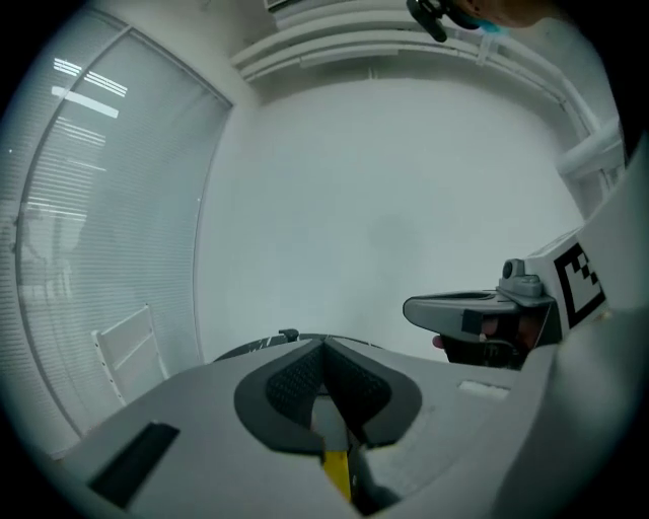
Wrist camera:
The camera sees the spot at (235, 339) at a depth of 98.9 cm.
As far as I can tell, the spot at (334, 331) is 83.4 cm from the camera.
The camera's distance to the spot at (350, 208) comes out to 85.9 cm.
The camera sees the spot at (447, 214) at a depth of 70.5 cm.
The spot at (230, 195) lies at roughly 111.2 cm from the camera.
